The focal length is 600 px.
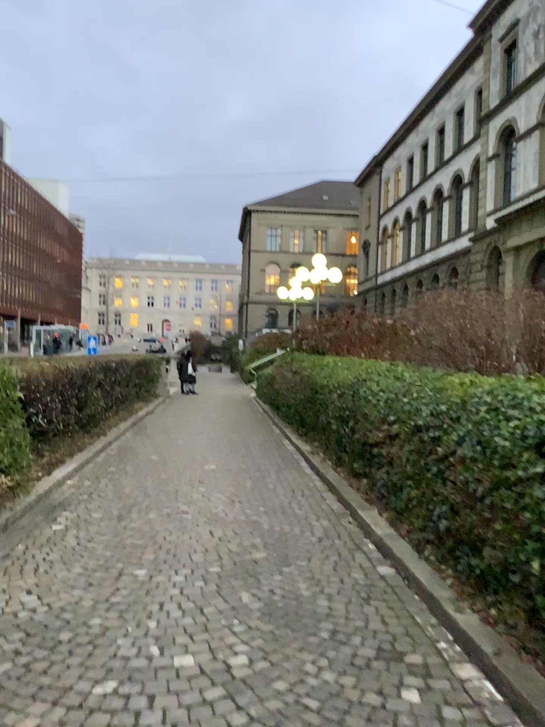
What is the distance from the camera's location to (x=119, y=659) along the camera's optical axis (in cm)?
281

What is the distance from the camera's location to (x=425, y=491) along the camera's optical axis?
4.37 m

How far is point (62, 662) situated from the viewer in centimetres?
279

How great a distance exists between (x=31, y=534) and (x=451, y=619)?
3239 millimetres

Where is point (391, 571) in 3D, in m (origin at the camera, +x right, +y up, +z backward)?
(0.80, -1.43, -4.00)

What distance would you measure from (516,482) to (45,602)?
274 cm

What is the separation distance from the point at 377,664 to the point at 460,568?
101 centimetres

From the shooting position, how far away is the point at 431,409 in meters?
4.64

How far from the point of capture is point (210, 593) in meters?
3.56

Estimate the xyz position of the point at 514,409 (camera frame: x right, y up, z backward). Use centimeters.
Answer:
(152, -33, -376)

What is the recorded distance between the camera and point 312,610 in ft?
11.0

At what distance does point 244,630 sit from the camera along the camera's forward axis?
310 centimetres

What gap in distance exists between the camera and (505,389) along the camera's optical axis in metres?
4.21

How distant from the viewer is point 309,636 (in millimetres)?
3059

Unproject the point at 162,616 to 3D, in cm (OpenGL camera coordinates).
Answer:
(-59, -141, -325)
